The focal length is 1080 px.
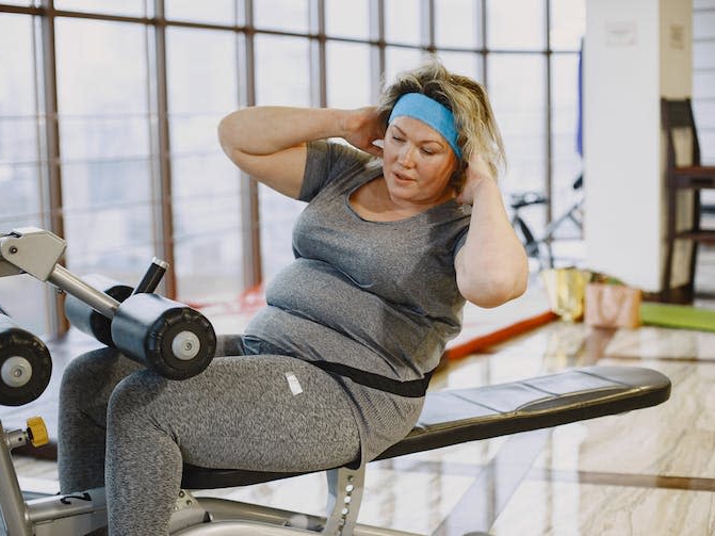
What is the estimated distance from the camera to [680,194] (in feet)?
18.7

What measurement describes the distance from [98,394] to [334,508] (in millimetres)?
471

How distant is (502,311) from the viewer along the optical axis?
5.19 m

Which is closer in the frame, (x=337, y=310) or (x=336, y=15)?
(x=337, y=310)

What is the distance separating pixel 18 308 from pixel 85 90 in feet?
3.51

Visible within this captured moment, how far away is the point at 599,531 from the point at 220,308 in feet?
9.86

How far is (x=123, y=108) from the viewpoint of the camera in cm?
527

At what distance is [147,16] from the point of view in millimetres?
5160

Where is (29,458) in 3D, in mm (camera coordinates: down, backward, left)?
(544, -3077, 935)

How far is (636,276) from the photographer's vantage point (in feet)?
18.3

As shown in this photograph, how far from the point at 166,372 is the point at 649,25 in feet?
14.4

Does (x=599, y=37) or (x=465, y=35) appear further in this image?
(x=465, y=35)

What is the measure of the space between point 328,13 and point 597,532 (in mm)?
4460

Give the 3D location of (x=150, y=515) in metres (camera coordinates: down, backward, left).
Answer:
(0.38, -1.68, 0.32)

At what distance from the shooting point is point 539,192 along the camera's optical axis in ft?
26.1

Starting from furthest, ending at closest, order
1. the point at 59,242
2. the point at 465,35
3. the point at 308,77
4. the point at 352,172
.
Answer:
the point at 465,35, the point at 308,77, the point at 352,172, the point at 59,242

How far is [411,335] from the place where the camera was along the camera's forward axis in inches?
76.3

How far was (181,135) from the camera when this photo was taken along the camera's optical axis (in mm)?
5522

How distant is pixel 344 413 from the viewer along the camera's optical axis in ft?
6.10

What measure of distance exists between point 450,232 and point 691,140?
164 inches

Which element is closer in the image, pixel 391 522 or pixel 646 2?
pixel 391 522

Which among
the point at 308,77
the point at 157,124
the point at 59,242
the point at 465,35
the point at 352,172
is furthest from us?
the point at 465,35

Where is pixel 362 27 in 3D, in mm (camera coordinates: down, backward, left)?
(-1485, -6633, -33)
